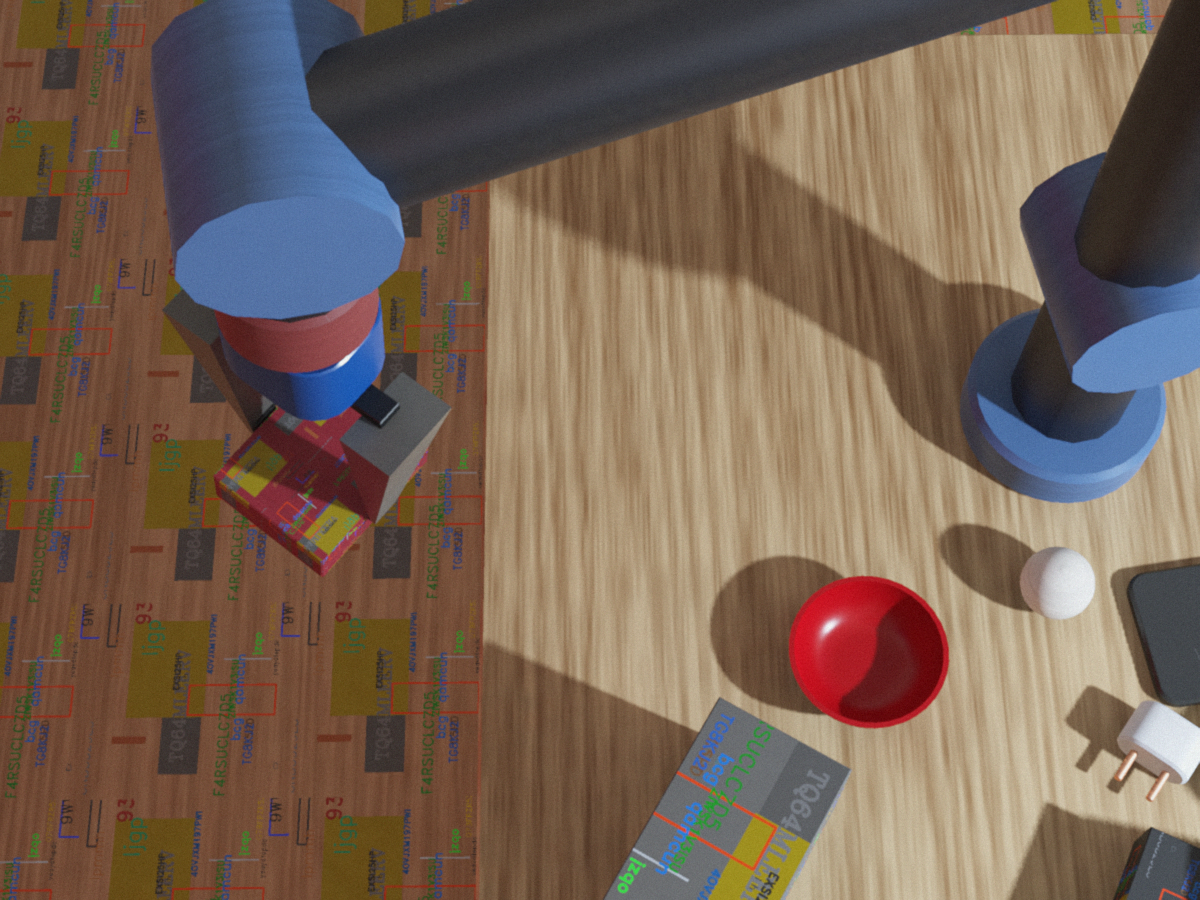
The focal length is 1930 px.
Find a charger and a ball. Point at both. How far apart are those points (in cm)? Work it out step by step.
Charger: pixel (1159, 745), depth ≈ 100.8 cm
Ball: pixel (1057, 583), depth ≈ 103.2 cm
Difference across the image ≈ 9.6 cm
Depth difference = 103.2 - 100.8 = 2.4 cm
Straight-line distance = √(difference across the image² + depth difference²) = √(9.6² + 2.4²) = 9.9 cm
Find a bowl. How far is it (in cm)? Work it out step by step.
Position in the image: (868, 652)
Edges: (789, 652), (948, 652)
Span in pixels = 948 - 789 = 159 px
Physical span ≈ 8.5 cm
Distance from the camera = focal length · physical span / span in pixels = 1930 · 8.5 / 159 = 103.2 cm
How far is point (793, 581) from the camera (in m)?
1.07
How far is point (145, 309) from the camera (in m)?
1.86
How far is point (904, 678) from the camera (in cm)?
104.5
